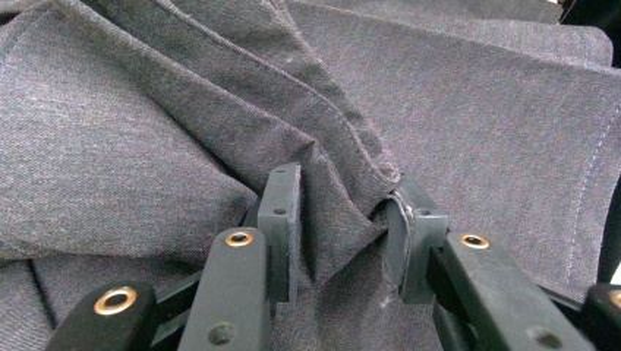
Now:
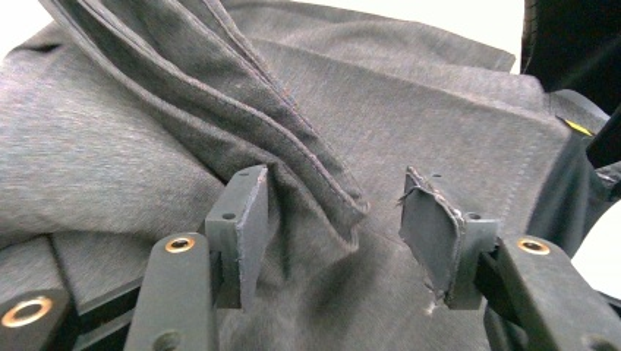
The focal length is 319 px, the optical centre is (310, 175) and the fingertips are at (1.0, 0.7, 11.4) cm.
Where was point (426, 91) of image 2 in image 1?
[479, 49]
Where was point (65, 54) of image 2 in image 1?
[26, 24]
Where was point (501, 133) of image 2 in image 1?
[574, 96]
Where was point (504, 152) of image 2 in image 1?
[577, 120]
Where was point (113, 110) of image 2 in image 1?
[103, 95]
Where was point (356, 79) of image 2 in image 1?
[389, 40]
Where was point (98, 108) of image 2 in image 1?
[84, 94]
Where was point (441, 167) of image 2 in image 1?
[497, 142]
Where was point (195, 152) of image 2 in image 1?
[212, 148]
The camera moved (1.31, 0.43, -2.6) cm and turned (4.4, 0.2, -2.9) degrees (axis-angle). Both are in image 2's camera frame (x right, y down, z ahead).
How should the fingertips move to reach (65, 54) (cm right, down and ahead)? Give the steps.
Same point in image 1: (26, 24)
Lens distortion: small
With the camera's turn undone = (26, 24) rotated by (-4.4, -0.2, 2.9) degrees = (41, 39)
Shift in x = 41 - 65 = -24 px
Pixels from centre = 41 - 310 = -269 px
Depth = (focal length × move right - pixels from centre × move ahead) / shift = (319 × 1.31 - (-269) × (-2.6)) / (-24) = (417.89 - 699.4) / (-24) = -281.51 / (-24) = 11.7 cm
Right of the camera = (x - centre x) × depth / focal length = (65 - 310) × 11.7 / 319 = -9.0 cm
Down from the camera = (y - centre y) × depth / focal length = (54 - 175) × 11.7 / 319 = -4.4 cm
Offset = (right, down, depth) - fingertips = (-9.0, -4.4, 11.7) - (1.0, 0.7, 11.4) = (-10.0, -5.1, 0.3) cm
Between the fingers? no
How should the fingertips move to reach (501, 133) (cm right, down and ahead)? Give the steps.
Same point in image 1: (574, 96)
Lens distortion: small
With the camera's turn undone = (574, 96) rotated by (-4.4, -0.2, 2.9) degrees = (571, 135)
Shift in x = 571 - 501 = 70 px
Pixels from centre = 571 - 310 = 261 px
Depth = (focal length × move right - pixels from centre × move ahead) / shift = (319 × 1.31 - 261 × (-2.6)) / 70 = (417.89 - (-678.6)) / 70 = 1096.49 / 70 = 15.7 cm
Right of the camera = (x - centre x) × depth / focal length = (501 - 310) × 15.7 / 319 = 9.4 cm
Down from the camera = (y - centre y) × depth / focal length = (133 - 175) × 15.7 / 319 = -2.1 cm
Offset = (right, down, depth) - fingertips = (9.4, -2.1, 15.7) - (1.0, 0.7, 11.4) = (8.4, -2.8, 4.3) cm
Between the fingers? no
